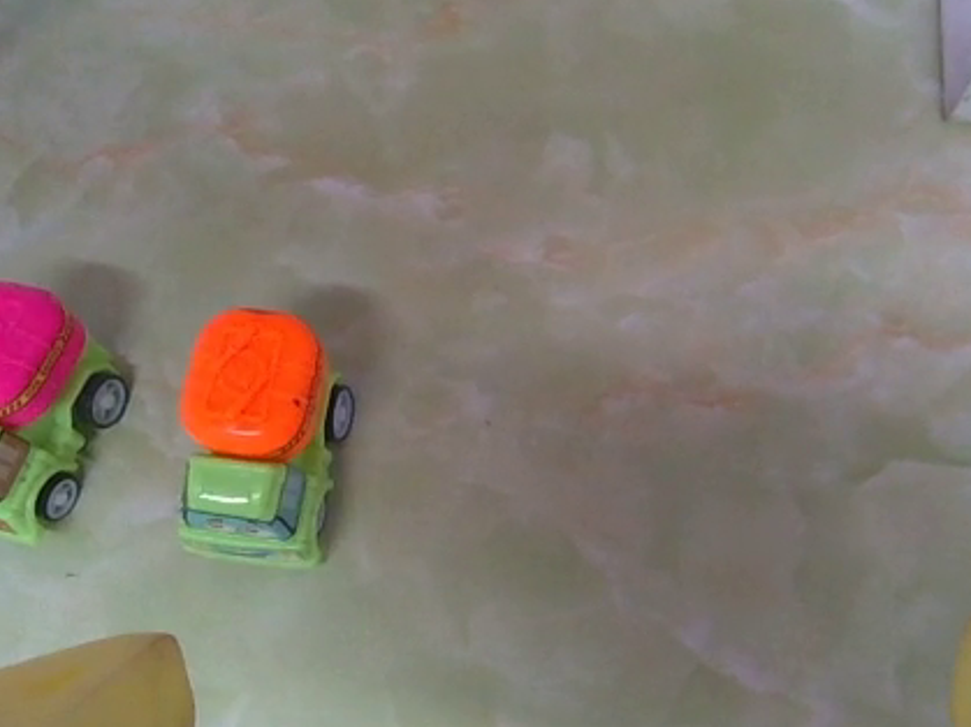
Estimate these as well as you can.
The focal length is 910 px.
- How big is the orange-topped green toy truck at (265, 406) along its longest side?
- around 53 millimeters
- Width of the orange-topped green toy truck at (265, 406) please.
- around 30 millimeters
- At what distance from the camera does the orange-topped green toy truck at (265, 406) appear?
- around 174 millimeters
